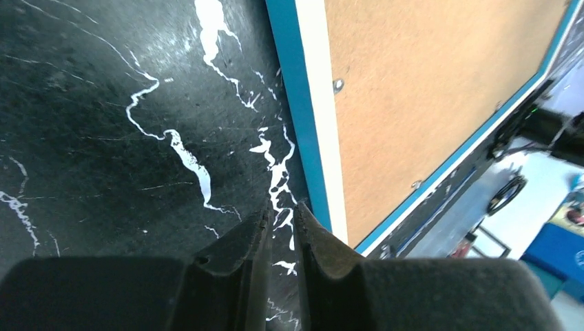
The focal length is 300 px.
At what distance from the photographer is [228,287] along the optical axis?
4.5 cm

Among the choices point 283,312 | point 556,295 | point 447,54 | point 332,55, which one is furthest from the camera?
point 556,295

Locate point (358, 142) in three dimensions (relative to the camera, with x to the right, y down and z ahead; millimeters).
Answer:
(50, -18, 206)

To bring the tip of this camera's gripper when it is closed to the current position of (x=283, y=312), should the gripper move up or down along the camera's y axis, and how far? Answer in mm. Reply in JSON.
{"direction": "down", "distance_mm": 125}

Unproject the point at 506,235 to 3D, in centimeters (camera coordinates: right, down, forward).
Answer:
(160.6, 48.9, 214.6)

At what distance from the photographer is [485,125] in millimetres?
388

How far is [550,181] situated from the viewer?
2257 mm

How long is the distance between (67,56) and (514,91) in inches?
19.57

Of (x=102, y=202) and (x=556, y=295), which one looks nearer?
(x=102, y=202)

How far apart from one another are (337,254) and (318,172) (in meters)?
0.109

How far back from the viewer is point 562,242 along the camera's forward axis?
2158 mm

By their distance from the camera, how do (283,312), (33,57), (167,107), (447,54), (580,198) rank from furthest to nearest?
(580,198) > (283,312) > (447,54) > (167,107) > (33,57)

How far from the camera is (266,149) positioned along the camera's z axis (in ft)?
0.547

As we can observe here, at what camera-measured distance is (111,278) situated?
0.032 meters

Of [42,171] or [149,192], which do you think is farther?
[149,192]

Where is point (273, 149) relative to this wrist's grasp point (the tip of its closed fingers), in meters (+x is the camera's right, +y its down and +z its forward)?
(-0.005, -0.029, 0.021)

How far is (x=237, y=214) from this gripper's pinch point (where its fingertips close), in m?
0.041

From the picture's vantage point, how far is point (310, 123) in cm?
15.6

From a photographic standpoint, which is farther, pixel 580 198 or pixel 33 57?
pixel 580 198

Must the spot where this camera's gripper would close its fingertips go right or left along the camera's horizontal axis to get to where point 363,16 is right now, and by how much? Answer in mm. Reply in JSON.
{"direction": "right", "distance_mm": 42}

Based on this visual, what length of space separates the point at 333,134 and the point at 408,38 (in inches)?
3.16

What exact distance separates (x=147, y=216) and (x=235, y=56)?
8.3 cm

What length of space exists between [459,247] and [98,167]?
1063 millimetres

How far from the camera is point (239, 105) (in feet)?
0.462

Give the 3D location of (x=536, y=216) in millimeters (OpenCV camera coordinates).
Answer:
(1850, 357, 2171)

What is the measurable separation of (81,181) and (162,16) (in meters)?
0.068

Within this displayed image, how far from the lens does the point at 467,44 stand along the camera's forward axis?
23.9 cm
